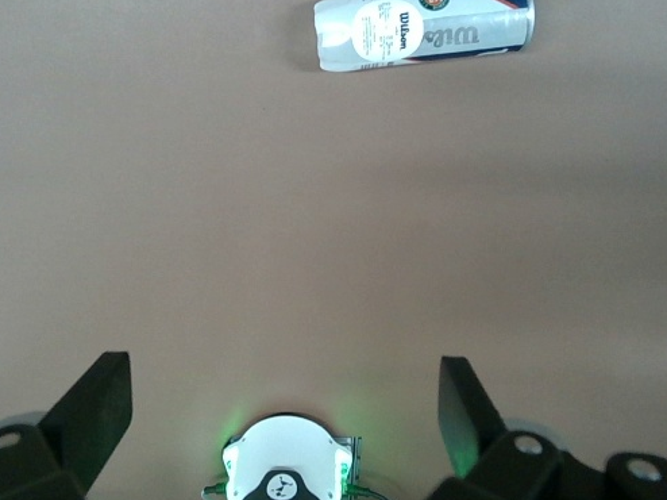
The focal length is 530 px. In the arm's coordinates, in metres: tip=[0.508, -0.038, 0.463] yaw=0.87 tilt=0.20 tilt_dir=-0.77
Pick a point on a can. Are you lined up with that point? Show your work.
Can: at (471, 19)
Where the gripper would land: (314, 127)
Gap right in the image ≈ 0.157 m
Gap up in the image ≈ 0.116 m
Image right, in the arm's axes = (cos(yaw), sin(yaw)) = (cos(0.87), sin(0.87)) = (0.645, 0.764)
Image up, in the arm's axes = (-sin(yaw), cos(yaw)) = (-0.764, 0.645)
Move = gap right × image right + gap up × image up = 0.157 × (0.645, 0.764) + 0.116 × (-0.764, 0.645) = (0.013, 0.195) m
New position = tip + move = (0.508, -0.038) + (0.013, 0.195) = (0.521, 0.157) m
Length of the move = √(0.013² + 0.195²) = 0.195 m
Lined up (within 0.02 m)? 0.195 ≥ 0.02, so no
